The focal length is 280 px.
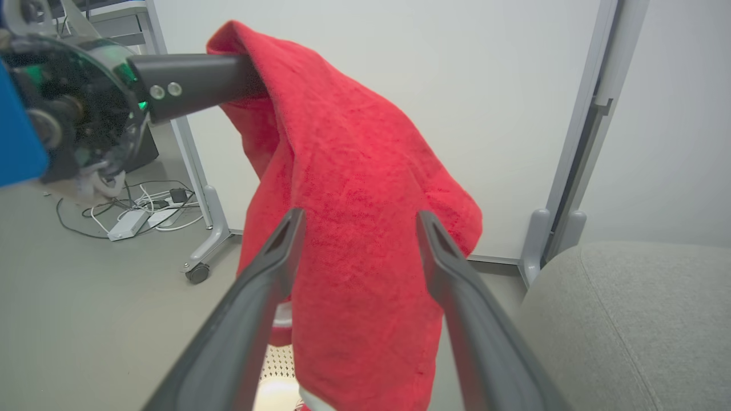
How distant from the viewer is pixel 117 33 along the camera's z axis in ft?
2.747

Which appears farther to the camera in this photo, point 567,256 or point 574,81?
point 574,81

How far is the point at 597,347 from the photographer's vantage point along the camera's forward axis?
0.931 feet

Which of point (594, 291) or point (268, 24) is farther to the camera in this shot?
point (268, 24)

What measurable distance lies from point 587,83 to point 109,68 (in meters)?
0.713

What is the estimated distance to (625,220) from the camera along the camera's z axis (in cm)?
63.3

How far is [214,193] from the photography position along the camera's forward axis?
0.886 metres

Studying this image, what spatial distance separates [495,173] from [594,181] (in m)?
0.215

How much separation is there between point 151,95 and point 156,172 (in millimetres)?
1947

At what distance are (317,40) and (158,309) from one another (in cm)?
81.7

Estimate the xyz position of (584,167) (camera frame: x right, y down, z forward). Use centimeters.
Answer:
(49.4, -8.2, 60.3)

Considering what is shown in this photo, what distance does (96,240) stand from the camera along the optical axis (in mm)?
1071

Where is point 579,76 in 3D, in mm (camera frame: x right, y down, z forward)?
(424, -249, 525)

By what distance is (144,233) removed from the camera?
1095 mm

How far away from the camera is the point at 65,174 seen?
0.460 feet

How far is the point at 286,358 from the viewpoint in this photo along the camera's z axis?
1.744 feet

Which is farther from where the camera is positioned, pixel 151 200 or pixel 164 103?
pixel 151 200

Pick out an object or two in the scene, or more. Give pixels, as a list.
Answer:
- garment (354, 170)
